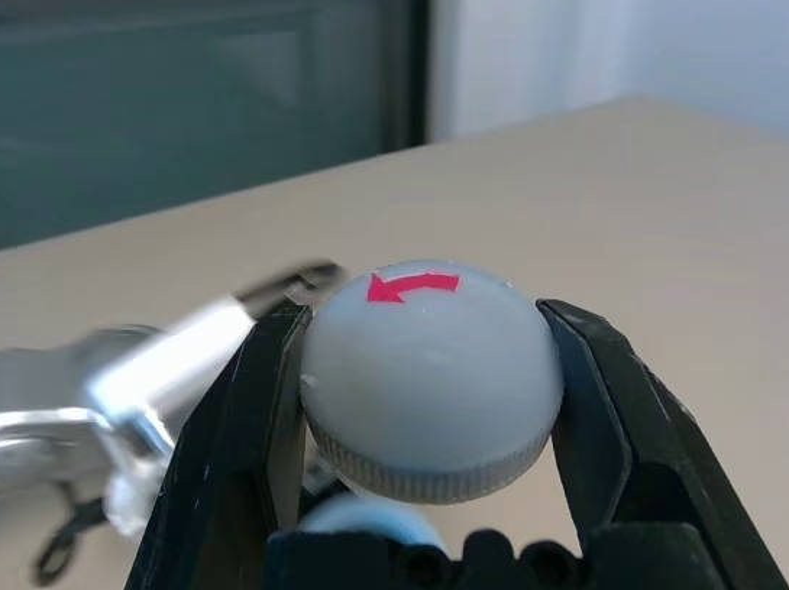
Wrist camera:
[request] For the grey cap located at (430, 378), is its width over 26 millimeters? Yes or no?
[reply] Yes.
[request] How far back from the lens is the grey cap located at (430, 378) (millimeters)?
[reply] 103 millimeters.
